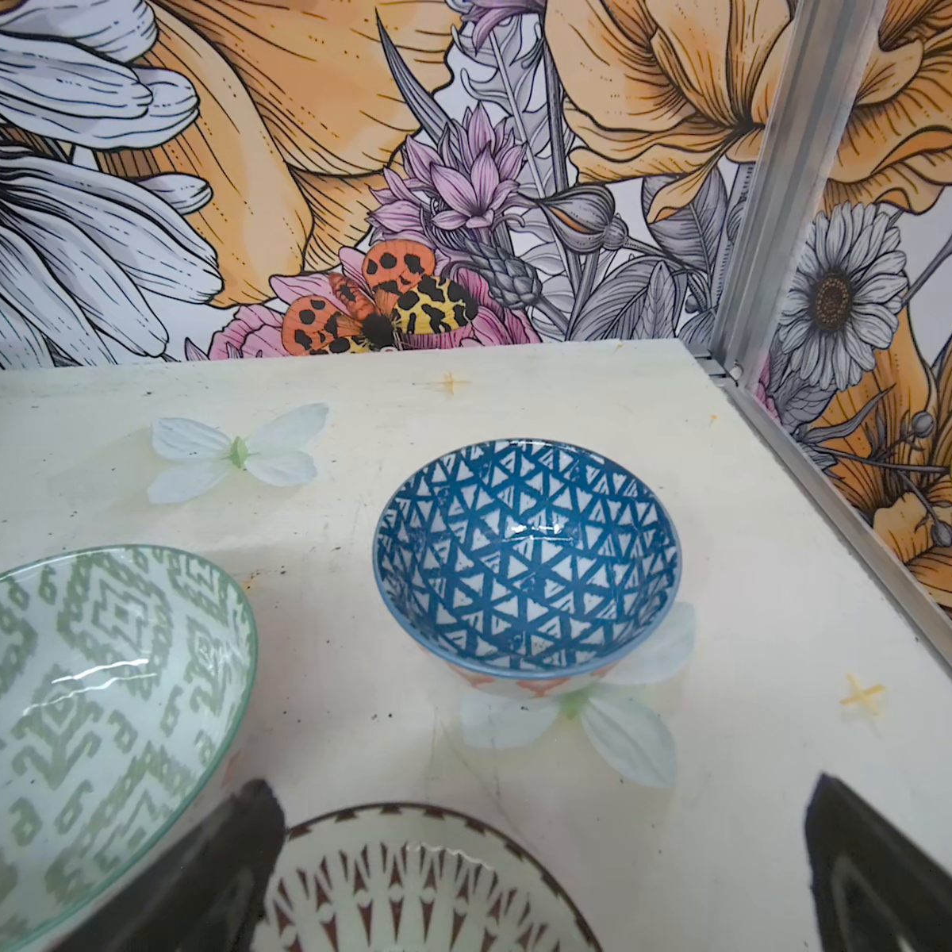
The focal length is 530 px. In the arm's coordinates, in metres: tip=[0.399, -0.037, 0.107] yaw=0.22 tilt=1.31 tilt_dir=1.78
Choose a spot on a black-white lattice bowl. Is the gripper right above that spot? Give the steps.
Black-white lattice bowl: pixel (420, 888)
Going straight down, the gripper lands at: (536, 888)
Error right in the image ≈ -0.029 m
Error up in the image ≈ 0.003 m
Image right, in the arm's axes = (cos(yaw), sin(yaw)) = (cos(0.22), sin(0.22)) = (0.976, 0.218)
Image up, in the arm's axes = (-sin(yaw), cos(yaw)) = (-0.218, 0.976)
Move = error right × image right + error up × image up = -0.029 × (0.976, 0.218) + 0.003 × (-0.218, 0.976) = (-0.029, -0.003) m
Goal = tip + move = (0.399, -0.037) + (-0.029, -0.003) = (0.370, -0.040) m
Distance to move = √((-0.029)² + (-0.003)²) = 0.029 m
Lined up (within 0.02 m)? 0.029 ≥ 0.02, so no
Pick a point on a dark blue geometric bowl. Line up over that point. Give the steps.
Dark blue geometric bowl: pixel (526, 553)
Going straight down, the gripper lands at: (536, 888)
Error right in the image ≈ -0.006 m
Error up in the image ≈ 0.138 m
Image right, in the arm's axes = (cos(yaw), sin(yaw)) = (cos(0.22), sin(0.22)) = (0.976, 0.218)
Image up, in the arm's axes = (-sin(yaw), cos(yaw)) = (-0.218, 0.976)
Move = error right × image right + error up × image up = -0.006 × (0.976, 0.218) + 0.138 × (-0.218, 0.976) = (-0.036, 0.133) m
Goal = tip + move = (0.399, -0.037) + (-0.036, 0.133) = (0.363, 0.096) m
Distance to move = √((-0.036)² + 0.133²) = 0.138 m
Lined up before the move (within 0.02 m)? 0.138 ≥ 0.02, so no
